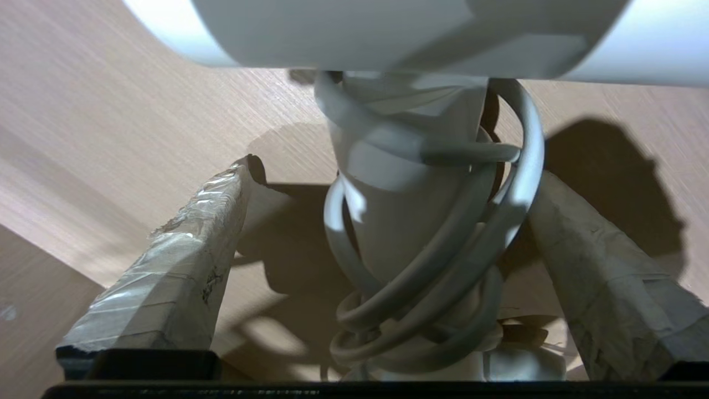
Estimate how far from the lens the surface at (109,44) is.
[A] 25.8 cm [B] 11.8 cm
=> B
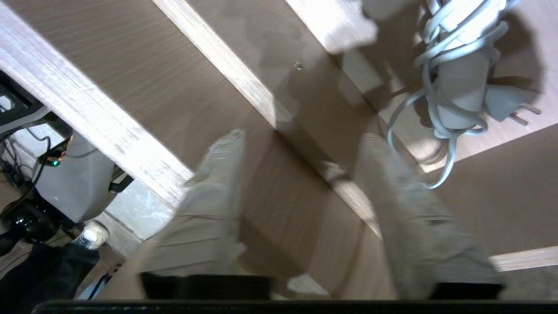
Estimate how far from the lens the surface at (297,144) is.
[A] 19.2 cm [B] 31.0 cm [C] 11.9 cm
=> A
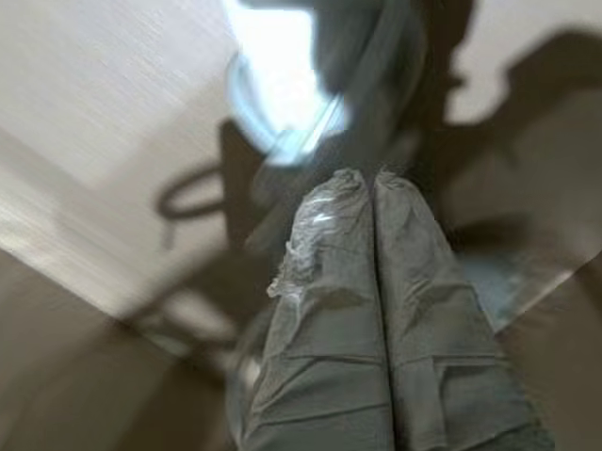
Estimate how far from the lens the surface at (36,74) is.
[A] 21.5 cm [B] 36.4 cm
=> A
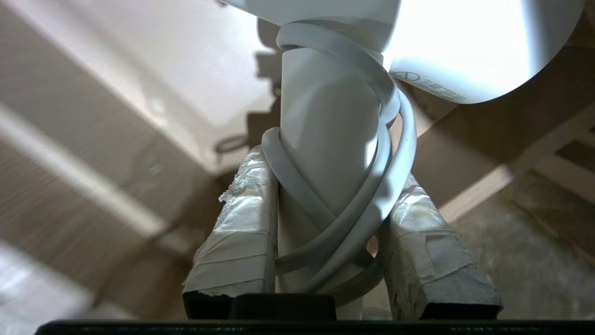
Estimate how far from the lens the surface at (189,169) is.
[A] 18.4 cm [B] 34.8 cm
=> B
